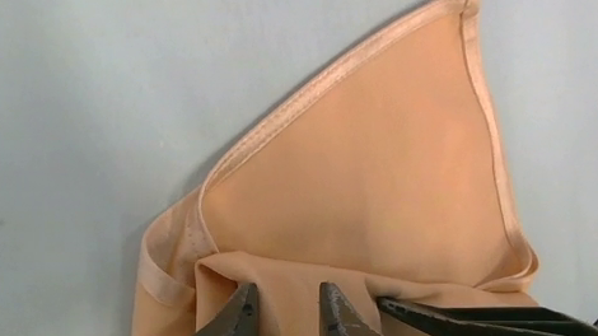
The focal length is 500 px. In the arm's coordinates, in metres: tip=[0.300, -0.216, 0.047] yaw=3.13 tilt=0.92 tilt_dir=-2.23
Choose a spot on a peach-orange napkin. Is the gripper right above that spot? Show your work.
Peach-orange napkin: at (391, 168)
Going straight down, the gripper lands at: (261, 284)
Error right in the image: about 0.081 m
Error up in the image: about 0.032 m
Image right, in the arm's axes = (cos(yaw), sin(yaw)) = (cos(3.13), sin(3.13)) = (-1.000, 0.012)
Image up, in the arm's axes = (-sin(yaw), cos(yaw)) = (-0.012, -1.000)
Move = error right * image right + error up * image up = 0.081 * (-1.000, 0.012) + 0.032 * (-0.012, -1.000) = (-0.081, -0.031) m
Target = tip + move = (0.300, -0.216) + (-0.081, -0.031) = (0.219, -0.247) m
Distance to move = sqrt((-0.081)^2 + (-0.031)^2) = 0.087 m
Lined up (within 0.02 m)? 0.087 >= 0.02, so no
